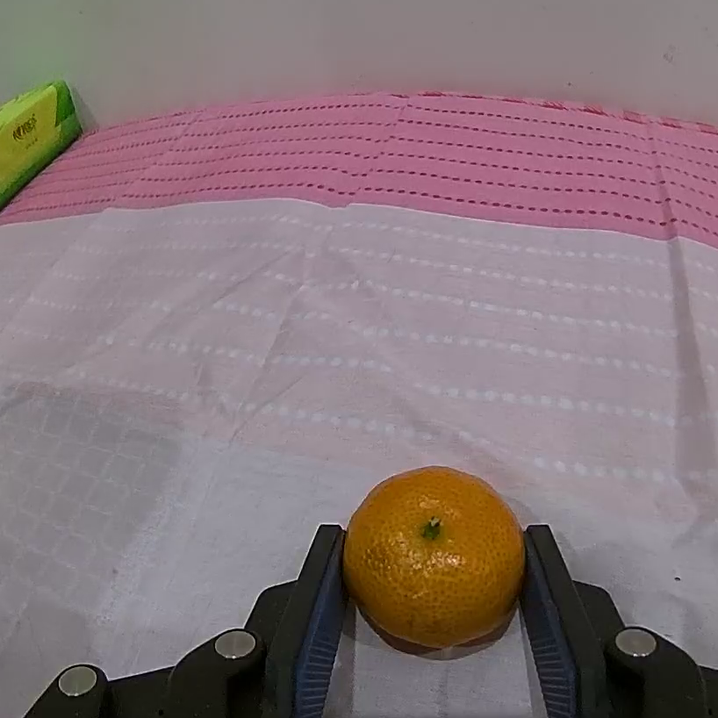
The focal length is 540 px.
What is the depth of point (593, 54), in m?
0.272
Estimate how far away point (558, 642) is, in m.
0.080
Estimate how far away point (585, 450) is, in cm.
14.3
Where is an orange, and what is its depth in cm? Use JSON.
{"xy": [433, 550], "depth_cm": 9.9}
